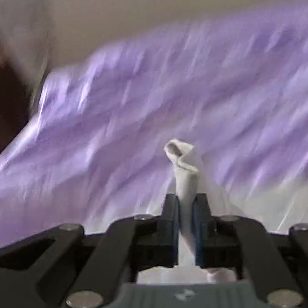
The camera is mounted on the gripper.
Prompt: Is the white T-shirt located at x=186, y=175 less than 7 centimeters out from the lens?
Response: no

Prompt: Estimate how far from the lens the spot at pixel x=94, y=260 is. Measure in cm. Reply in plain English.
Response: I'd say 7.5 centimeters.

Prompt: How far are the white T-shirt located at x=186, y=175 and the spot at pixel x=288, y=169 from each other in cm? Reply in plain English.
Response: Best guess: 30.4 centimeters.

Prompt: Range to the spot at pixel x=26, y=106 in cm? Reply in plain English.
Response: It's 193.9 centimeters away.

Prompt: What's the distance to the spot at pixel x=293, y=89 from the camera position in cm? Reply in plain English.
Response: Around 55.1 centimeters.

Prompt: What distance separates the spot at pixel x=288, y=169 from the camera in cm? Reply in plain English.
Response: 40.1 centimeters.

Prompt: At what distance from the camera does the spot at pixel x=90, y=107 appear in cm? Reply in plain English.
Response: Around 69.9 centimeters.

Prompt: What is the Euclidean distance between the spot at pixel x=293, y=89 and the spot at pixel x=26, y=106 in cm? Reply in plain English.
Response: They're about 172.9 centimeters apart.

